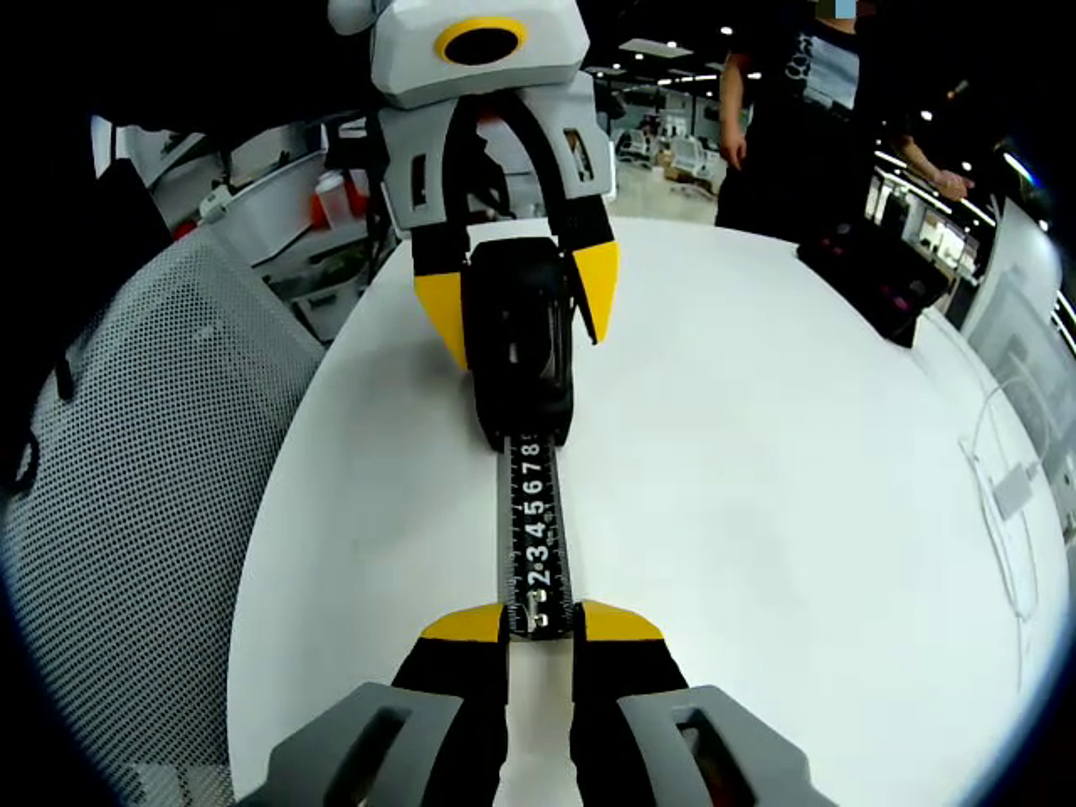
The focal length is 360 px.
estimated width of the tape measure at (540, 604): 2.2 centimeters
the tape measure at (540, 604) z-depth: 11.5 centimeters
